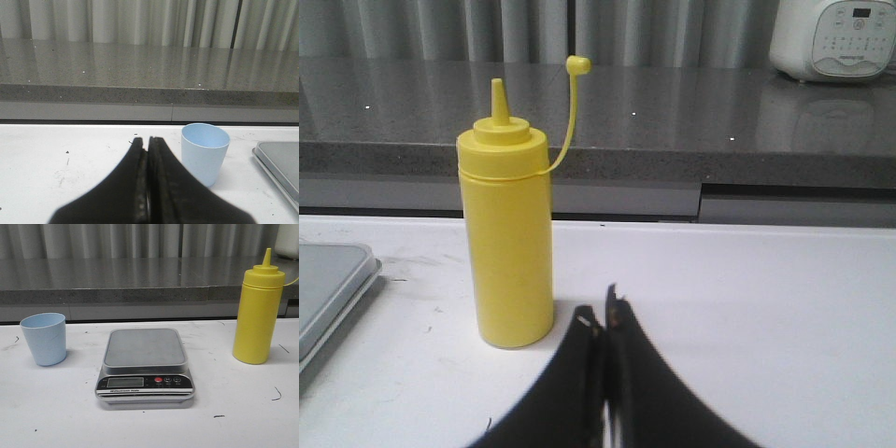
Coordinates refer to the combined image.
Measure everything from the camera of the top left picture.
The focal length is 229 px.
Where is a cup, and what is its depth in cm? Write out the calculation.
Location: (205, 151)
Edges: (181, 145), (223, 160)
Span in the image = sqrt((223 - 181)**2 + (160 - 145)**2) = 45 px
True span ~ 6.7 cm
Distance = focal length * true span / span in the image = 229 * 6.7 / 45 = 34.1 cm
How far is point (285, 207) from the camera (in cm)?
34.0
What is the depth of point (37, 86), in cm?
50.2
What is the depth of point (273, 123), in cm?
58.2
